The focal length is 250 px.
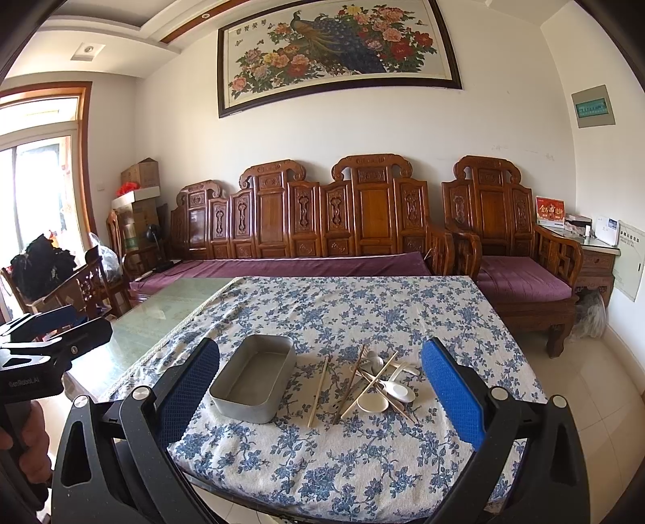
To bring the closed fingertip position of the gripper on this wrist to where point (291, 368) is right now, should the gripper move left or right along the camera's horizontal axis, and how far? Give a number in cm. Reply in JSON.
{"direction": "left", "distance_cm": 6.4}

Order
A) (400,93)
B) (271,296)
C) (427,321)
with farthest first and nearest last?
(400,93)
(271,296)
(427,321)

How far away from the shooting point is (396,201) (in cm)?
146.5

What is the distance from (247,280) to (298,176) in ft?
2.98

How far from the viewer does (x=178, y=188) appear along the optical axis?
1914 millimetres

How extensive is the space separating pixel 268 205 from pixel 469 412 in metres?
1.76

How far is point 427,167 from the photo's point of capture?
1.41 m

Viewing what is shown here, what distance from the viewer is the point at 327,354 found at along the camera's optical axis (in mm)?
552

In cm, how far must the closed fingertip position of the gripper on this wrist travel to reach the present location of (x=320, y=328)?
54.4

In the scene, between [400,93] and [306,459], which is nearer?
[306,459]

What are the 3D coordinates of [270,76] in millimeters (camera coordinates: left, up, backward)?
(372, 1443, -1390)

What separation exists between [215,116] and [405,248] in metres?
1.80

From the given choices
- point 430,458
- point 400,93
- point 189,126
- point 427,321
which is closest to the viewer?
point 430,458

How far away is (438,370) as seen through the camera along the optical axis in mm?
95

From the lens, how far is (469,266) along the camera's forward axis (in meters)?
0.97

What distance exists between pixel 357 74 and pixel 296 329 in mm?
1638

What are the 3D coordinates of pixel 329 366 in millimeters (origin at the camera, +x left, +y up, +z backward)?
(-19, -205, -516)

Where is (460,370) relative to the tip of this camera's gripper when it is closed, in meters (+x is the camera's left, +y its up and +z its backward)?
(-0.055, -0.003, 0.047)

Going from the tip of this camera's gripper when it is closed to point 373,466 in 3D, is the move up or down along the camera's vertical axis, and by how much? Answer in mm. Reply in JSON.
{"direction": "down", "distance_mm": 253}

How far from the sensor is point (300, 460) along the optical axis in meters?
0.30

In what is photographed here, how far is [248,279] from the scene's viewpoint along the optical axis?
1.04 m

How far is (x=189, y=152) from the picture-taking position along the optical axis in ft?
5.80

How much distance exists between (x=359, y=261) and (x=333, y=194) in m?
0.48

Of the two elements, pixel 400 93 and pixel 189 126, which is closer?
pixel 400 93

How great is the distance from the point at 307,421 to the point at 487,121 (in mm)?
1891

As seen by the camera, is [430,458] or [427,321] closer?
[430,458]

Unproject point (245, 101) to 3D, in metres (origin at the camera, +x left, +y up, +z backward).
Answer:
(0.573, 1.295, -1.503)
